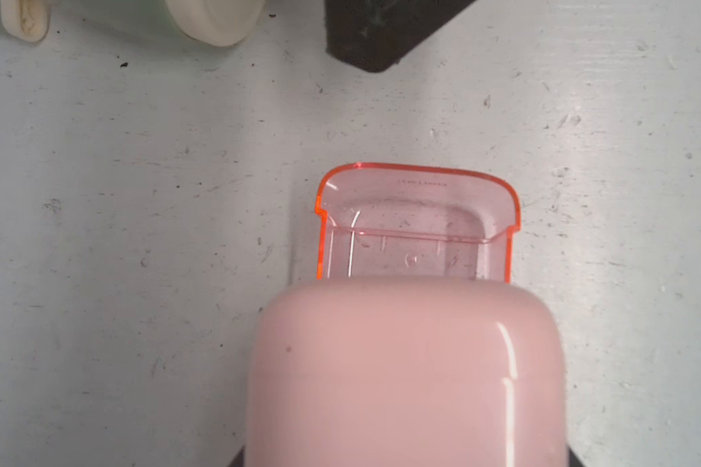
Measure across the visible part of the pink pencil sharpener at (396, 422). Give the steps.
Actual size ≈ 5.2 cm
Opposite edges: (246, 422), (565, 422)
Size in pixels = 565 − 246 = 319 px
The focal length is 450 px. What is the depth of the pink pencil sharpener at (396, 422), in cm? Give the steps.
Depth = focal length × actual size ÷ size in pixels = 450 × 5.2 ÷ 319 = 7.3 cm
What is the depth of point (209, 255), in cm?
15.5
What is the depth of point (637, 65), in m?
0.164
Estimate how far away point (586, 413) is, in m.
0.144
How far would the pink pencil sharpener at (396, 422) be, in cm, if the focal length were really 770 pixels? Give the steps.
Depth = focal length × actual size ÷ size in pixels = 770 × 5.2 ÷ 319 = 12.6 cm
